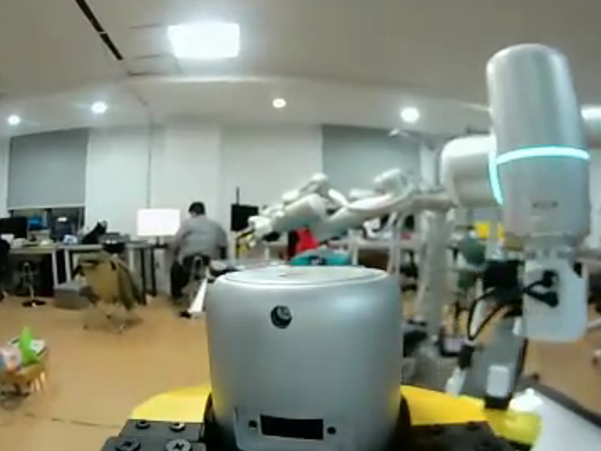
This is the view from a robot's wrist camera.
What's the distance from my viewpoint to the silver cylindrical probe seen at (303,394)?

Maybe 2.7 inches.

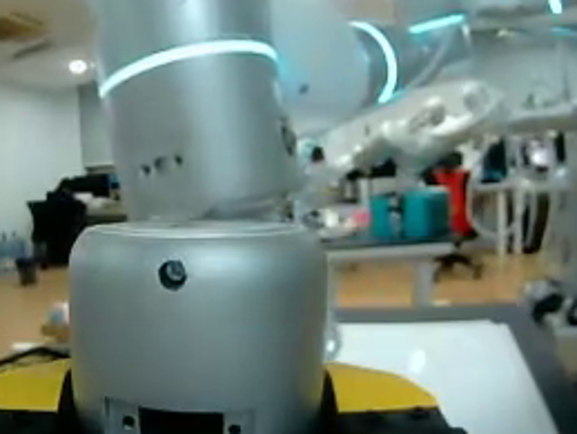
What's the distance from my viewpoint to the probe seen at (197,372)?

Maybe 2.8 inches.

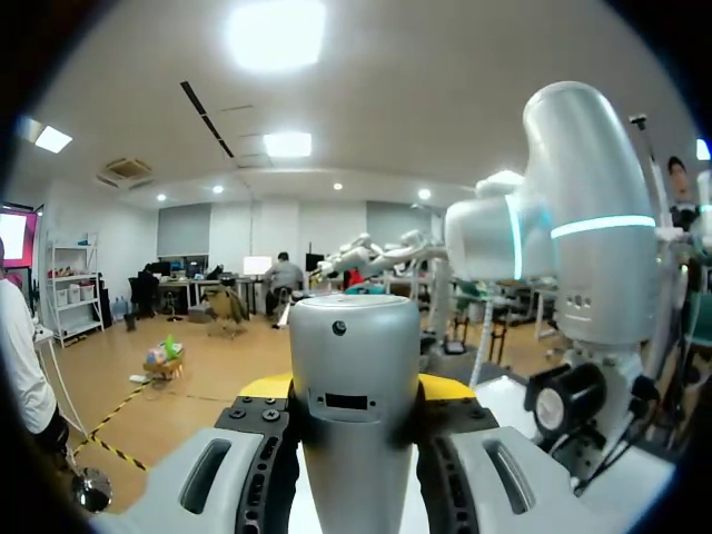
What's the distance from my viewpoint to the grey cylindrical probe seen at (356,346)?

Maybe 2.7 inches.

